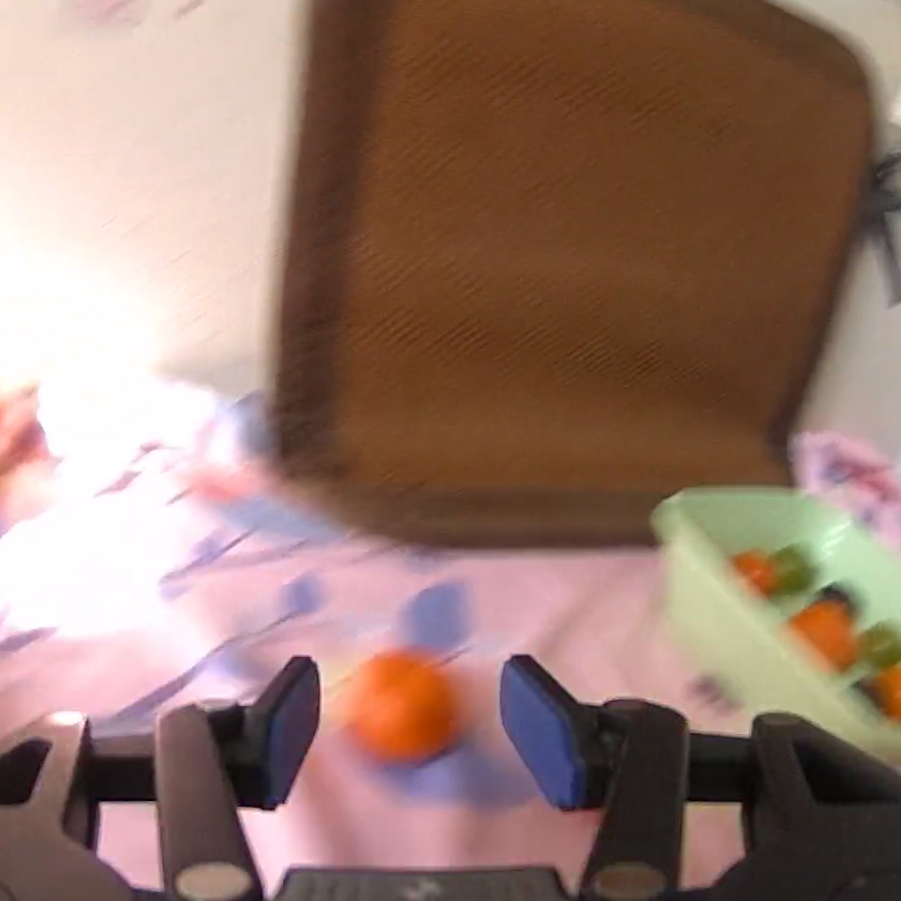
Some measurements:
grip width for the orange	3.9 centimeters
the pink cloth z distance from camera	22.3 centimeters
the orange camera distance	20.9 centimeters
